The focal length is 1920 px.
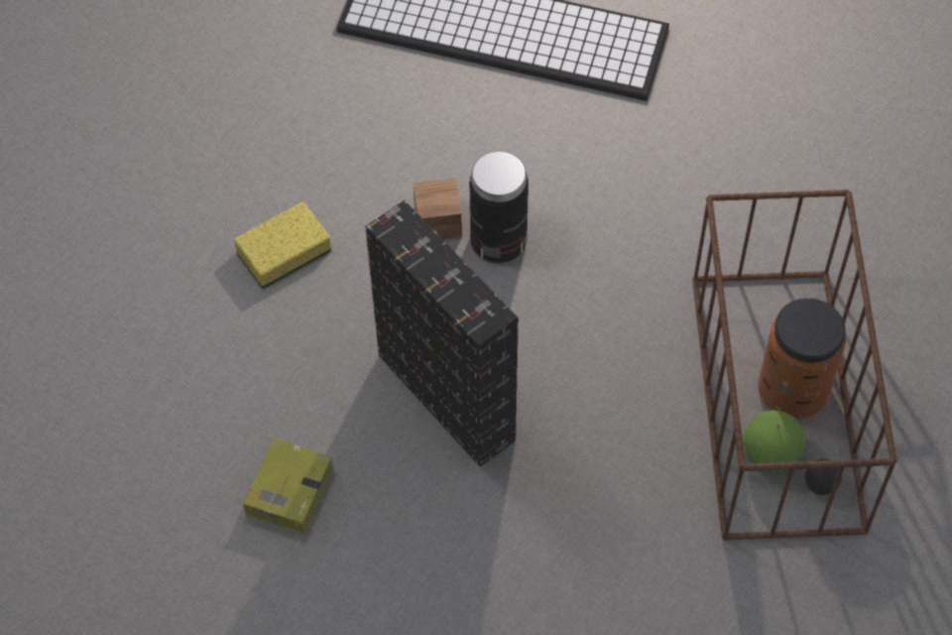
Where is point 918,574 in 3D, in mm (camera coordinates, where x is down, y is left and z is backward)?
(296, -509, -2214)

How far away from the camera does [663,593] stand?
2.205 meters

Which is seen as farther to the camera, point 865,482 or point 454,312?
point 865,482

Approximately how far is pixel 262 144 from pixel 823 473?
852 millimetres

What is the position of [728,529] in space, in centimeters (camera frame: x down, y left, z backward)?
(24.3, -29.0, -221.2)

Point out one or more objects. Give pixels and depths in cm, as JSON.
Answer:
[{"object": "sponge", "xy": [283, 245], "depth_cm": 241.2}, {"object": "keyboard", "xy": [522, 38], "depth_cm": 260.1}]

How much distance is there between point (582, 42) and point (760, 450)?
663mm

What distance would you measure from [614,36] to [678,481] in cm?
66.2

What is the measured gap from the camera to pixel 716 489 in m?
2.266

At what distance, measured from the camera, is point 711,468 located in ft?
7.500

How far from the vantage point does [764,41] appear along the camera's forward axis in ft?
8.582

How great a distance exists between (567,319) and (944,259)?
48.6 centimetres

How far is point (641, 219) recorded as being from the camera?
246.8 centimetres

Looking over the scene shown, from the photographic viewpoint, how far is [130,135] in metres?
2.543

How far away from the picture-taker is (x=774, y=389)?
7.472ft

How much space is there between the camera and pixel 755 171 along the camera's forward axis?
250.6cm

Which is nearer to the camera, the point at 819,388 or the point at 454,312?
the point at 454,312

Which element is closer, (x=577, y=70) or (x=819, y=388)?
(x=819, y=388)
